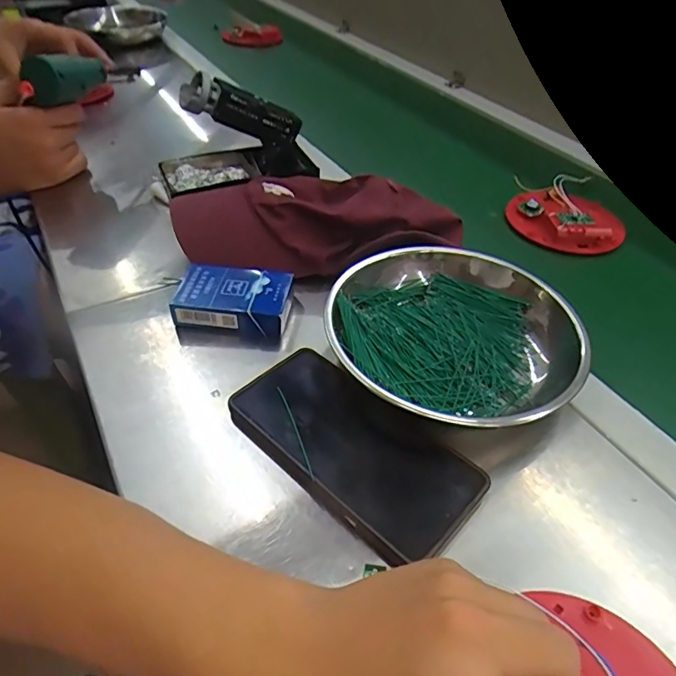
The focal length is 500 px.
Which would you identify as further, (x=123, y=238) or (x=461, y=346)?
(x=123, y=238)

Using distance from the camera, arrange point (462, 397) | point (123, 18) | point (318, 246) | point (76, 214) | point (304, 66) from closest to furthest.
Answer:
point (462, 397) < point (318, 246) < point (76, 214) < point (123, 18) < point (304, 66)

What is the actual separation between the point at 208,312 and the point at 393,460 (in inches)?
7.37

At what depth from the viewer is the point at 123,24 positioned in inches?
41.30

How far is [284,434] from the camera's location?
32.5cm

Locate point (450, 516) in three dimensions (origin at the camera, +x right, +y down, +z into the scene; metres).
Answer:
(0.064, 0.101, 0.284)

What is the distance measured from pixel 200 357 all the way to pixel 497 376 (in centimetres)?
22.6

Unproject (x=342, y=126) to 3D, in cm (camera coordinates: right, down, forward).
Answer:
(1.2, -55.1, 130.9)

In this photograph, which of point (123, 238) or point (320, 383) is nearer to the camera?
point (320, 383)

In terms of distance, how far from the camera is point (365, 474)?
30.6 cm

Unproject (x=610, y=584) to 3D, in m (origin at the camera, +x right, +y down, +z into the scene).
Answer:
(0.150, 0.136, 0.277)

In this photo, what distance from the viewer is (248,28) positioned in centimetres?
105.0

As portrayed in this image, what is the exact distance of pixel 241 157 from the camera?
59.8cm

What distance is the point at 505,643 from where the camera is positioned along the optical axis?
0.186m

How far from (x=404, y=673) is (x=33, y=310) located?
722 mm

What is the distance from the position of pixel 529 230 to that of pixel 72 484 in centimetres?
48.6

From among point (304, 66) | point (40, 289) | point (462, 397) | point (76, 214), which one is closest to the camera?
point (462, 397)

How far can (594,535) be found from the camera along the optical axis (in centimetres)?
29.6

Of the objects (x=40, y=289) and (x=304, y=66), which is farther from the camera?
(x=304, y=66)

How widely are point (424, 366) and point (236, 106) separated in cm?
35.5

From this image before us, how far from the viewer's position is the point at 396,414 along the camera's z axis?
1.130 feet

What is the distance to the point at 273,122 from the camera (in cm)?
57.3

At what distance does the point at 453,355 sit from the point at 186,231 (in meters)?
0.268
